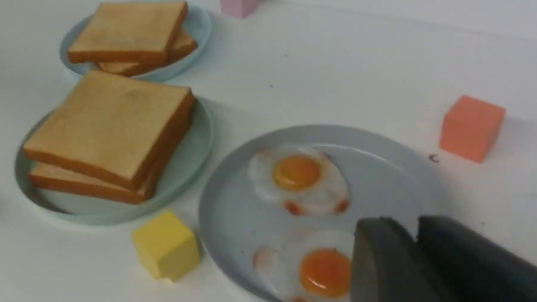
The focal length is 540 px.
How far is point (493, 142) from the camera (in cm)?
44.8
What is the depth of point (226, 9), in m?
0.68
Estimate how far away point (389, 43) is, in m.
0.59
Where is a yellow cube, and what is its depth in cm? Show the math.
Pixel: (165, 238)
Endpoints: (148, 222), (186, 273)
Size in the image = √((186 - 148)² + (273 - 222)²) = 64 px
True size ≈ 4.6 cm
Depth = focal length × true size / size in the image = 540 × 4.6 / 64 = 38.8 cm
